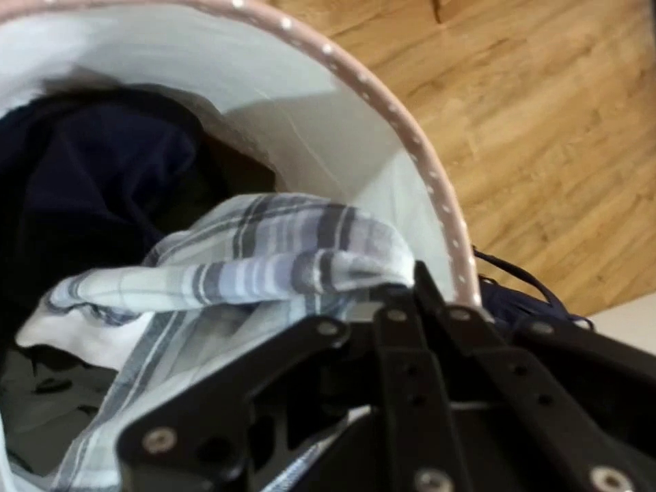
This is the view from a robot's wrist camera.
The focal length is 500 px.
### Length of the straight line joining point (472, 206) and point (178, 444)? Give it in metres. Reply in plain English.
I'd say 1.59 m.

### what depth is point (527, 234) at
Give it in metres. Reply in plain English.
Approximately 1.73 m.

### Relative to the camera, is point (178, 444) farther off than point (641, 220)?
No.

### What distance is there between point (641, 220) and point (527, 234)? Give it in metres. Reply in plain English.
Straight line: 0.67 m.

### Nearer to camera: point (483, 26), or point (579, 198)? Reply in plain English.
The nearer one is point (483, 26).

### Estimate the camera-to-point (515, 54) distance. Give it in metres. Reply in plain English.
1.61 m from the camera.

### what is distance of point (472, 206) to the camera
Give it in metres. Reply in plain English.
About 1.59 m from the camera.

